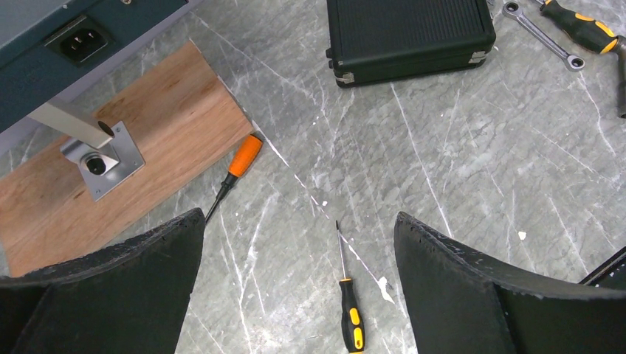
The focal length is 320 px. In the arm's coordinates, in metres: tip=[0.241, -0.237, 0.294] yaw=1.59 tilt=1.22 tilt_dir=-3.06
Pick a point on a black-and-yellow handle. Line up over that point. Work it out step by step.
Black-and-yellow handle: at (353, 330)
Going straight down, the gripper lands at: (345, 262)
Offset right in the image ≈ 0.010 m
Offset up in the image ≈ -0.077 m
Image right, in the arm's axes = (cos(yaw), sin(yaw)) = (cos(1.59), sin(1.59)) = (-0.019, 1.000)
Image up, in the arm's axes = (-sin(yaw), cos(yaw)) = (-1.000, -0.019)
Move = offset right × image right + offset up × image up = 0.010 × (-0.019, 1.000) + (-0.077) × (-1.000, -0.019) = (0.077, 0.011) m
New position = tip + move = (0.241, -0.237) + (0.077, 0.011) = (0.318, -0.226) m
Length of the move = √(0.077² + 0.011²) = 0.078 m
Lined up before the move (within 0.02 m)? 0.078 ≥ 0.02, so no
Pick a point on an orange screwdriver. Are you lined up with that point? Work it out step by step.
Orange screwdriver: at (249, 150)
Going straight down, the gripper lands at: (345, 262)
Offset right in the image ≈ -0.131 m
Offset up in the image ≈ 0.154 m
Image right, in the arm's axes = (cos(yaw), sin(yaw)) = (cos(1.59), sin(1.59)) = (-0.019, 1.000)
Image up, in the arm's axes = (-sin(yaw), cos(yaw)) = (-1.000, -0.019)
Move = offset right × image right + offset up × image up = -0.131 × (-0.019, 1.000) + 0.154 × (-1.000, -0.019) = (-0.152, -0.134) m
New position = tip + move = (0.241, -0.237) + (-0.152, -0.134) = (0.089, -0.371) m
Length of the move = √((-0.152)² + (-0.134)²) = 0.203 m
Lined up (within 0.02 m)? 0.203 ≥ 0.02, so no
